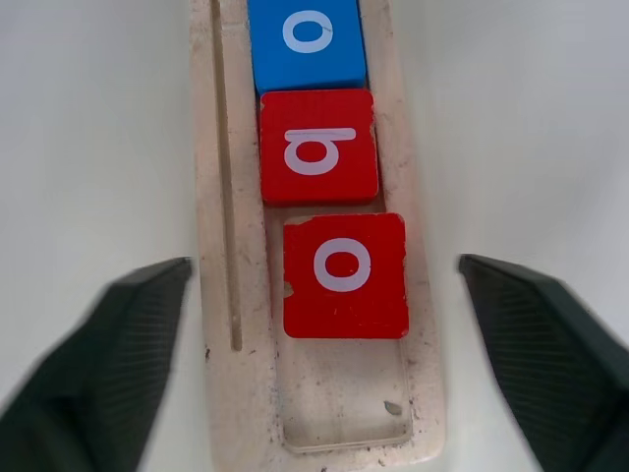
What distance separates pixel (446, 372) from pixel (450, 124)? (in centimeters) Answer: 7.5
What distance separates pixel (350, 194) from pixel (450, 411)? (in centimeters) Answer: 6.7
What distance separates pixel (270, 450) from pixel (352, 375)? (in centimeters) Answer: 2.8
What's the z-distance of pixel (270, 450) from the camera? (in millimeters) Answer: 96
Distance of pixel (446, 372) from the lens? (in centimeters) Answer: 10.9
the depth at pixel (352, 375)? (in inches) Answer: 4.0
